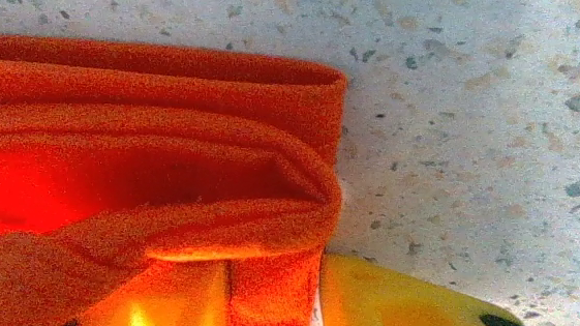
Question: What's the left-right and up-down distance between where the gripper is pointing and the inside-out t-shirt at (144, 131), in cm?
Answer: 2.4 centimeters left, 3.9 centimeters up.

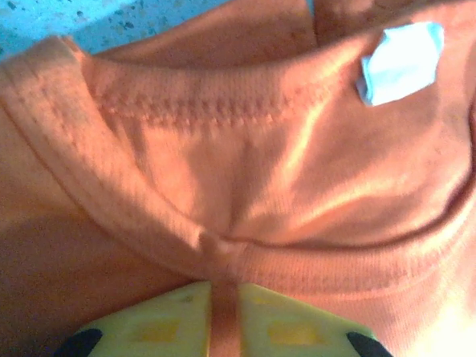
Question: What's the left-right and up-down distance between where the gripper is pointing and the white tag, in cm?
Answer: 4.6 centimeters right, 6.5 centimeters up.

